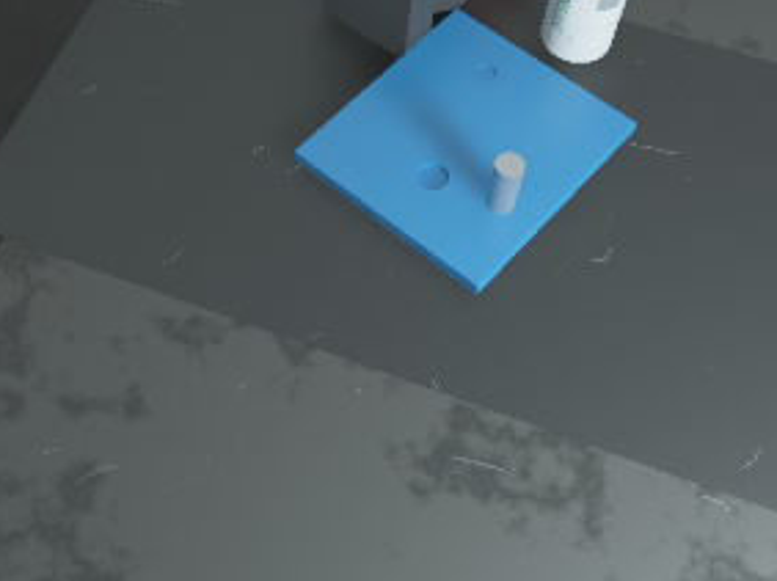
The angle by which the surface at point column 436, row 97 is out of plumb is 90 deg.
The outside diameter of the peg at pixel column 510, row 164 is 2.0 centimetres.
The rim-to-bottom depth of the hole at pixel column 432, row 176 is 0.5 centimetres.
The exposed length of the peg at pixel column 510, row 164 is 4.5 centimetres.
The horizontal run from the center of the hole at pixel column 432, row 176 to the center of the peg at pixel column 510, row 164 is 5.0 centimetres.
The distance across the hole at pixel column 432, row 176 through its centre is 2.3 centimetres.
